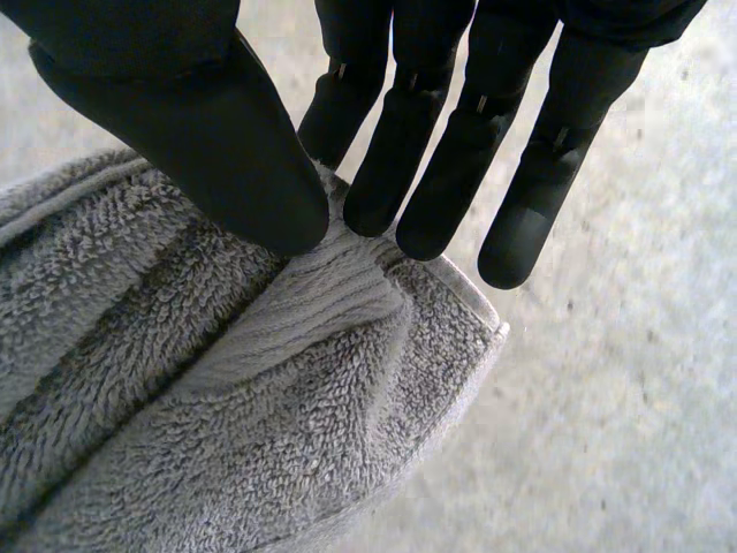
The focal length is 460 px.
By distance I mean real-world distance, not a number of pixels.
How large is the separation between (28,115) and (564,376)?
2.861 feet

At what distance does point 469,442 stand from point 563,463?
0.392ft

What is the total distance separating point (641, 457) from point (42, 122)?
96.8 cm

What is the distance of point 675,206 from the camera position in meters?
0.60

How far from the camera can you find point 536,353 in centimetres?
58.6

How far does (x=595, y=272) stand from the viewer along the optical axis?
1.956 ft

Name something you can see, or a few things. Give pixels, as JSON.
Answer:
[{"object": "grey towel", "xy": [230, 403]}]

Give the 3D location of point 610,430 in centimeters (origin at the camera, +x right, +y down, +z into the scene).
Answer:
(30.9, 19.8, 56.5)

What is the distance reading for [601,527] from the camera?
1.797 feet

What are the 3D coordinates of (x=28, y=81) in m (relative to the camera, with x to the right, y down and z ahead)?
(-0.530, -0.302, 0.708)

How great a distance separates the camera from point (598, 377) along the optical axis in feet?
1.89

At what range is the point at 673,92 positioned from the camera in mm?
628

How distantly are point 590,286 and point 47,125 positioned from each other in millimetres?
826

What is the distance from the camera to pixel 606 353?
0.58m

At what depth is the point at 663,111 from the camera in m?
0.62
